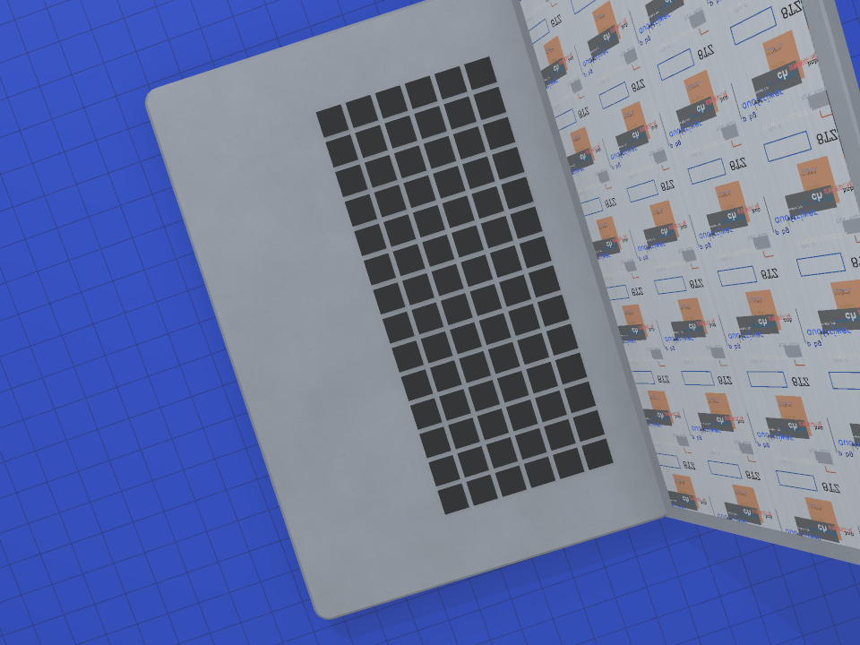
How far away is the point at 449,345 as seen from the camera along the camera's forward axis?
567 mm

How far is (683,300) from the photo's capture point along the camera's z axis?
0.492 metres

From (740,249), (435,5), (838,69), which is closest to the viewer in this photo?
(838,69)

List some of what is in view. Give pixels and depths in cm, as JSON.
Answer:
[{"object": "laptop", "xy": [535, 278], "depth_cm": 56.4}]

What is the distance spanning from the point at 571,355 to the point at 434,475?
114 millimetres

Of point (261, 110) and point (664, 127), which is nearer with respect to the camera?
point (664, 127)

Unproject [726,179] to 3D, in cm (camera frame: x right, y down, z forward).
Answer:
(14.2, -6.8, 43.4)

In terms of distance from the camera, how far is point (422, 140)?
1.831 feet

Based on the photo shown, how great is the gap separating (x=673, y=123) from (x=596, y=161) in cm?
7.4

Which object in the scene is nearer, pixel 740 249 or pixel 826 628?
pixel 740 249

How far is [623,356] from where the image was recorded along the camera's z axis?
0.563 meters

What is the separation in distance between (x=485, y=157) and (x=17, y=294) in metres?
0.308

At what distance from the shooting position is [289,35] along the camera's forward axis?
56.5 cm

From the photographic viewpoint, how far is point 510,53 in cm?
55.4

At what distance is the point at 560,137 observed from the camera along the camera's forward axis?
55.1cm

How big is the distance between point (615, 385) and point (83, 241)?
34.7cm

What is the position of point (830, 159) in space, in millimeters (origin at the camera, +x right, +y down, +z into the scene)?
(166, -67, 377)

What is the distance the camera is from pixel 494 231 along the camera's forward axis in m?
0.561
